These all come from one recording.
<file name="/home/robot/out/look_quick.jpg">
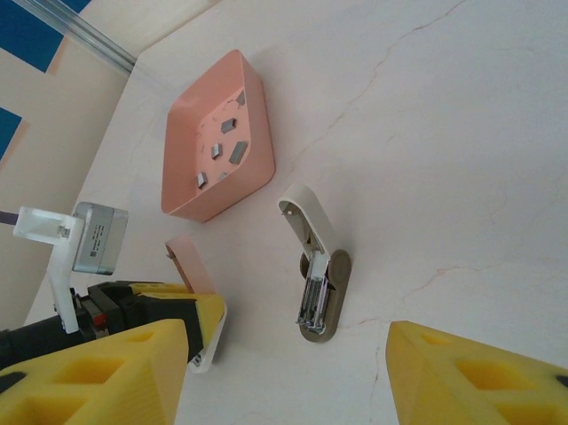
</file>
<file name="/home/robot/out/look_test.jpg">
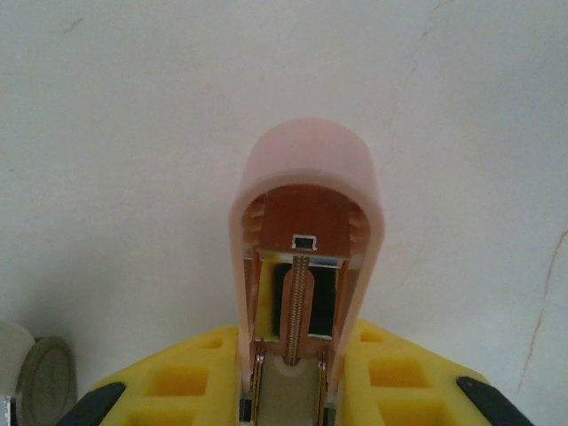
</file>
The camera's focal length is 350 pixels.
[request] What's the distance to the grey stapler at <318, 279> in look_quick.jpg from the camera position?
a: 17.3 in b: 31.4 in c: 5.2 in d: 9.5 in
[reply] d: 9.5 in
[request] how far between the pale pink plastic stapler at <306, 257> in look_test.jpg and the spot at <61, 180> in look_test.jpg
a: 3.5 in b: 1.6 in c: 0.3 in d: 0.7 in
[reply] a: 3.5 in
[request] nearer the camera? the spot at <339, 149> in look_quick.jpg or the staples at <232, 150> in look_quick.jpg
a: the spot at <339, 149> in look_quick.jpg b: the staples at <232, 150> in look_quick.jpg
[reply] a: the spot at <339, 149> in look_quick.jpg
